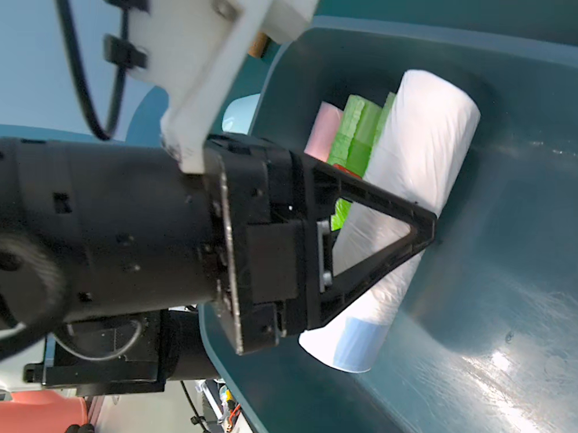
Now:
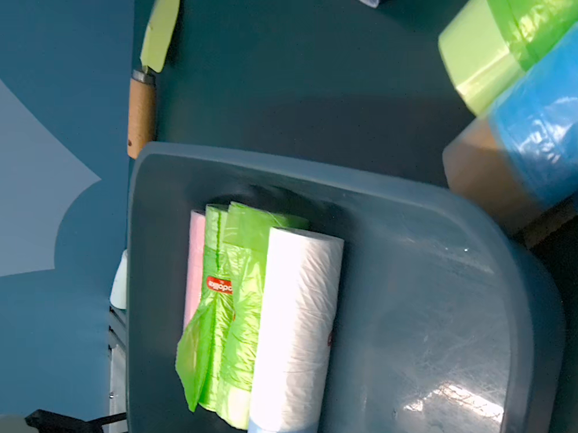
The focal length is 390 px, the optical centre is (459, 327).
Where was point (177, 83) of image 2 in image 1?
out of view
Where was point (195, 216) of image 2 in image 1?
[326, 108]
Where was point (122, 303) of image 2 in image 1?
hidden
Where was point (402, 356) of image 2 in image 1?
[531, 282]
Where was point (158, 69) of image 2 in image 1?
out of view
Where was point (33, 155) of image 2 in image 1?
hidden
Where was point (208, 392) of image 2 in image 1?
hidden
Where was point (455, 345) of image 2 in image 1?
out of view
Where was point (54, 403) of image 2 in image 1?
hidden
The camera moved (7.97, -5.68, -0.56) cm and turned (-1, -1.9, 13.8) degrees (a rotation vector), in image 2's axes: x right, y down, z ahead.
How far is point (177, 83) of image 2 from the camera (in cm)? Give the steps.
In image 1: out of view, so can't triangulate
Estimated depth: about 40.9 cm
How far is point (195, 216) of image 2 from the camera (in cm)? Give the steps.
In image 1: (326, 108)
Lens distortion: small, but non-square pixels can throw off triangulation
Estimated depth: about 31.0 cm
